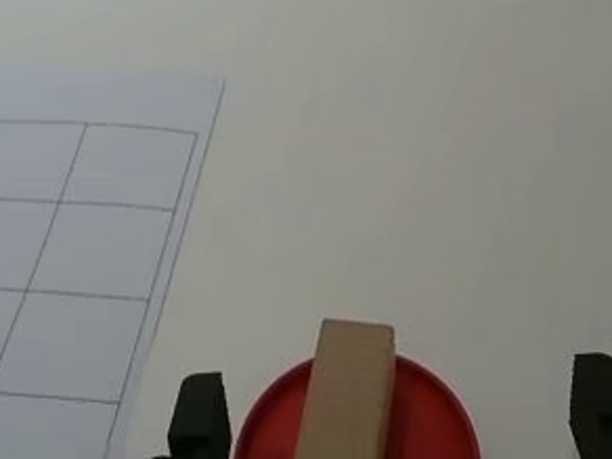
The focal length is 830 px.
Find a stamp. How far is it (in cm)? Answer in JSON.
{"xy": [342, 430], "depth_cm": 19.6}
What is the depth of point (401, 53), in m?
0.33
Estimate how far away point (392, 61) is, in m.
0.32
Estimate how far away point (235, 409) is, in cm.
24.4
